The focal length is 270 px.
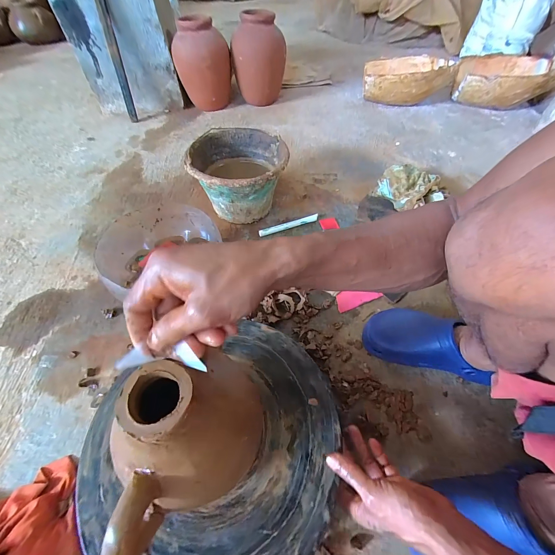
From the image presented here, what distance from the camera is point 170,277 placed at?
207 millimetres

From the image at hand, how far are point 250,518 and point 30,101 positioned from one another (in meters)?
1.862

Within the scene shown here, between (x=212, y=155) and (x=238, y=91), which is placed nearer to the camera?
(x=212, y=155)

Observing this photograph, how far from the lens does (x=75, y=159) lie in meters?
0.988

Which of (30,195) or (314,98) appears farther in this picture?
(314,98)

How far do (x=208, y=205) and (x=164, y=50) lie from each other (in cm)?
81.4

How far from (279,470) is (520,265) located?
34.7cm

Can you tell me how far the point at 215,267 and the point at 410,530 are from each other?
13.07 inches

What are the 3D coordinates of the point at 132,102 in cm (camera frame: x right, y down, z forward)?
(-62.5, -75.5, 116.7)

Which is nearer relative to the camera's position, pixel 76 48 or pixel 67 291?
pixel 67 291

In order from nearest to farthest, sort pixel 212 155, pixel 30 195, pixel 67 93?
pixel 212 155 < pixel 30 195 < pixel 67 93

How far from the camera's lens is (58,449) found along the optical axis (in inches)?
17.16

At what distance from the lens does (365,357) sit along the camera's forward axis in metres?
0.523

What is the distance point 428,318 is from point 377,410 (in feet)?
0.610

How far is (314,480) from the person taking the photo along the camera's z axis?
34.0 centimetres

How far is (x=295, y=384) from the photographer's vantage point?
0.412 m

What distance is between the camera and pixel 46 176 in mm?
926

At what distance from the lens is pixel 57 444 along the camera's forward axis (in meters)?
0.440

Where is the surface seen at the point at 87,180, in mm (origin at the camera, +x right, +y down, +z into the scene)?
(-645, -330, 921)

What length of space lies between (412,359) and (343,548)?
295mm

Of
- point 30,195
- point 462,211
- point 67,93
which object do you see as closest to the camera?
point 462,211

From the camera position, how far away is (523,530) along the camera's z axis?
0.318 meters

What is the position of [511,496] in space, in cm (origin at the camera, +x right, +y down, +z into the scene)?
(29.5, 27.6, 34.2)
